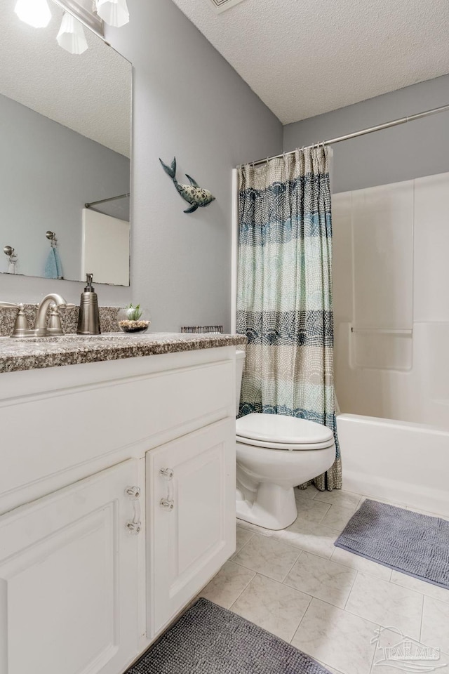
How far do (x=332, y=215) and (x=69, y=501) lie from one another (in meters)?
2.46

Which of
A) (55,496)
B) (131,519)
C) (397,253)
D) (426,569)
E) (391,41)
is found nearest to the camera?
(55,496)

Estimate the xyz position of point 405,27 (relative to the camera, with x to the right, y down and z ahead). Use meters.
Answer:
(0.93, -1.60, 1.89)

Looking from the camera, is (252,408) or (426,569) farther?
(252,408)

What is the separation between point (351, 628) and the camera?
1096mm

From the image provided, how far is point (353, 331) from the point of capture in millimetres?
2586

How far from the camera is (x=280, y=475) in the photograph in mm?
1511

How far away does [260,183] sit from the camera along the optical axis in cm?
216

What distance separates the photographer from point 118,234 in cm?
147

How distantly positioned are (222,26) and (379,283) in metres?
1.74

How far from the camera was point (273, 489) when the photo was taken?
1623mm

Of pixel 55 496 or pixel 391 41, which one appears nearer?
pixel 55 496

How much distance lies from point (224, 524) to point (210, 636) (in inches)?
11.6

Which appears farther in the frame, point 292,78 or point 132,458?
point 292,78

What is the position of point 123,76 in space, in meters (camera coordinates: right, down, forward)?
(-0.41, -1.05, 1.48)

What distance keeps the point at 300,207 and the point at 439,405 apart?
147cm

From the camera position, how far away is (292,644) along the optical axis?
1044mm

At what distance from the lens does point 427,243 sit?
2.33 m

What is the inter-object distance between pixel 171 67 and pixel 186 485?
184 centimetres

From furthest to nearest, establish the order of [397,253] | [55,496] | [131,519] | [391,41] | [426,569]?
[397,253] > [391,41] > [426,569] > [131,519] > [55,496]

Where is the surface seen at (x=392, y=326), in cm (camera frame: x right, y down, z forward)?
(112, -7, 244)

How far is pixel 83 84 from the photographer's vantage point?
1342mm

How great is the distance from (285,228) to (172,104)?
0.83m
